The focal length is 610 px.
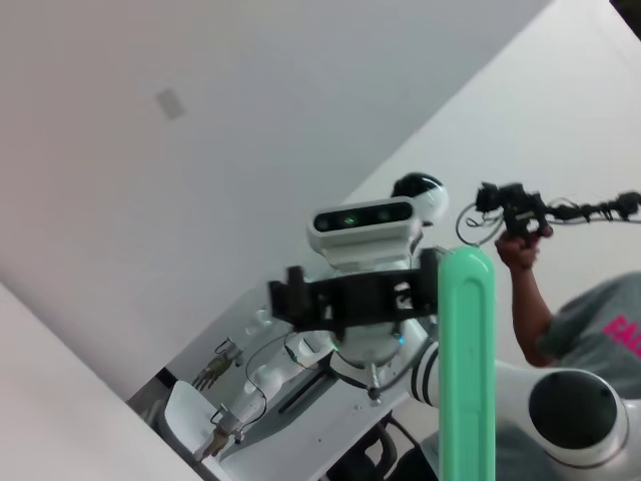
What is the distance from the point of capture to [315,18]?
651mm

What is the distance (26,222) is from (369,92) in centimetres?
39.2

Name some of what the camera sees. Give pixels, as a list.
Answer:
- person (571, 321)

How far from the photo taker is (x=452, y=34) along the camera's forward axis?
2.202ft

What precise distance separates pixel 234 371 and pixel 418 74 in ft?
6.03

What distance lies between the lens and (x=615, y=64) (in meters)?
2.49

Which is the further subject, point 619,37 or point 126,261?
point 619,37

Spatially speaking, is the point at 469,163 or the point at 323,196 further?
the point at 469,163

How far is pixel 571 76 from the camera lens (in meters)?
2.48

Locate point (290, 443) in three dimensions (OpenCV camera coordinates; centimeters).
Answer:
(-7.1, 64.5, 197.3)

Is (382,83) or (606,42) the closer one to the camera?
(382,83)

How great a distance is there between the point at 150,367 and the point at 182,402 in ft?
4.71

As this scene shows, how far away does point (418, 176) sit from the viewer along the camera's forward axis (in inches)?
80.48

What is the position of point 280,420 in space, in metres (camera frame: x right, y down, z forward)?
(-0.104, 0.571, 1.972)

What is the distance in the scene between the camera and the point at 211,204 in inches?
26.32

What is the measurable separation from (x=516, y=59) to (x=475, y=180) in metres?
0.50

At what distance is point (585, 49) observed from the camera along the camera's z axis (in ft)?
8.09

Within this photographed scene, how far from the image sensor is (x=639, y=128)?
2.52 m
